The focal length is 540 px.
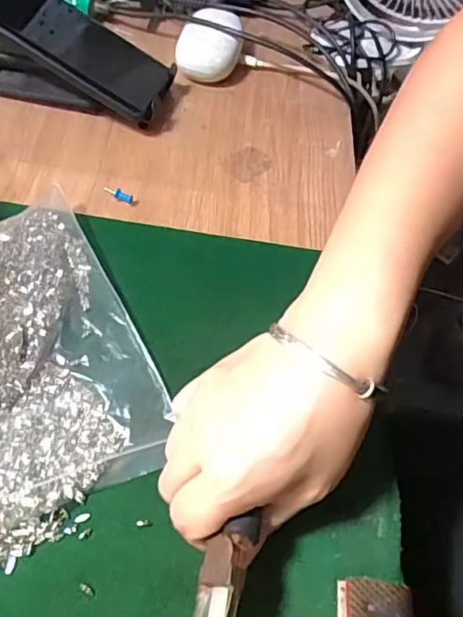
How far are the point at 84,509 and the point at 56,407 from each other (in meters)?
0.053

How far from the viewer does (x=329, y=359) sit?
0.720 ft

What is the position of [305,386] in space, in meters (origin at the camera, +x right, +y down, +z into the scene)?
(0.029, 0.030, 0.216)

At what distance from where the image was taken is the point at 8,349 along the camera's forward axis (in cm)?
28.3

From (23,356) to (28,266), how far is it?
0.058 m

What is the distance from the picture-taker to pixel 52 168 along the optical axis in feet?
1.281

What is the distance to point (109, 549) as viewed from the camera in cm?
25.2

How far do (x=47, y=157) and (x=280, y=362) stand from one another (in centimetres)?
27.1

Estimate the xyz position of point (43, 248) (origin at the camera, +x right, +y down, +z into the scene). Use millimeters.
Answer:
(-117, -37, 328)

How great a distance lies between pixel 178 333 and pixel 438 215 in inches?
6.18

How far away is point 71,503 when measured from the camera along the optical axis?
259 mm

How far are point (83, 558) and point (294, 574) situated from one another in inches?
3.81

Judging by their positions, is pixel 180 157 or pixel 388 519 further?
pixel 180 157

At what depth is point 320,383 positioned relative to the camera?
0.215 meters

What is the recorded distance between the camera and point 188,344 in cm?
31.9

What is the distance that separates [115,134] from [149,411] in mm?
238

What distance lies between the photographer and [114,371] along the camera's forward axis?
298mm

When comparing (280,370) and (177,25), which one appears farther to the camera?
(177,25)

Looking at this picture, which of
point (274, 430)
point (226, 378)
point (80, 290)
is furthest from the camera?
point (80, 290)

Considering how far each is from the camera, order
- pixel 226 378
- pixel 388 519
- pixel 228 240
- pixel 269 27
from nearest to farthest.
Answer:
1. pixel 226 378
2. pixel 388 519
3. pixel 228 240
4. pixel 269 27

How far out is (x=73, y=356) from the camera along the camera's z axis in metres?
0.301

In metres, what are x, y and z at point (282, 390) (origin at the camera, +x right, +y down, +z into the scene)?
(0.020, 0.032, 0.219)

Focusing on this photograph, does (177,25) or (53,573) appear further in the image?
(177,25)
